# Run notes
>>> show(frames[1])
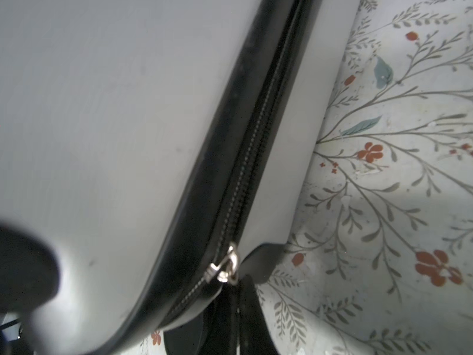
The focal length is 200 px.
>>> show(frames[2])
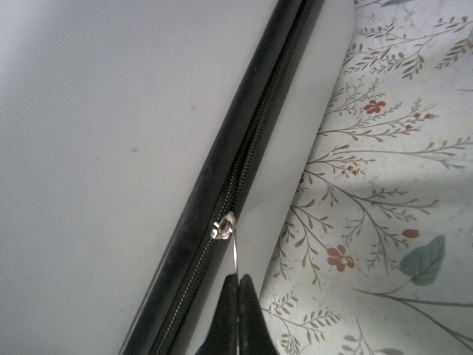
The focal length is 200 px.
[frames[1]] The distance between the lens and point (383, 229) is 13.1 cm.
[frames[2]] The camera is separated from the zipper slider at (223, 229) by 9.9 cm.
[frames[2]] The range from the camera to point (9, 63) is 5.2 cm.
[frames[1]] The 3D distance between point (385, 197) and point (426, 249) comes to 3.4 cm.
